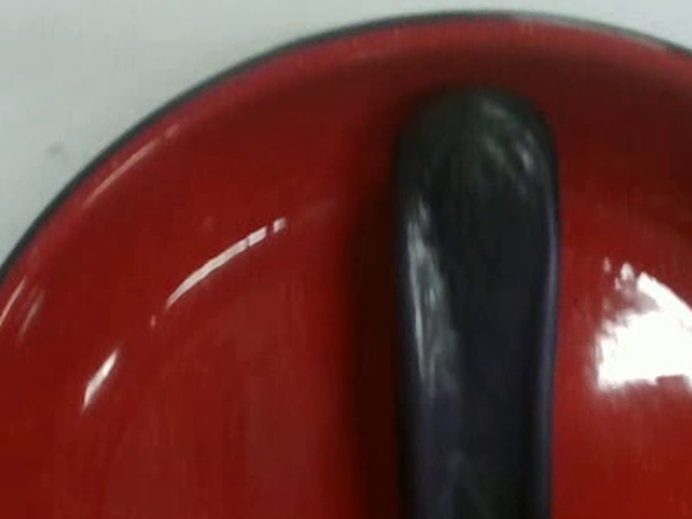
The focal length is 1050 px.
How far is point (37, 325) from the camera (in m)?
0.249
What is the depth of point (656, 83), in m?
0.235
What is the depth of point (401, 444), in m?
0.249
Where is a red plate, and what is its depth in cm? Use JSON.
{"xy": [154, 509], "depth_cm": 26.2}
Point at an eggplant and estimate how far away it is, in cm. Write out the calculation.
Position in the image: (474, 439)
Opposite edges: (400, 424), (549, 423)
Size in pixels = sqrt((549 - 400)**2 + (424 - 423)**2) = 149 px
Actual size ~ 3.4 cm
Distance from the camera = focal length * actual size / size in pixels = 1050 * 3.4 / 149 = 24.0 cm
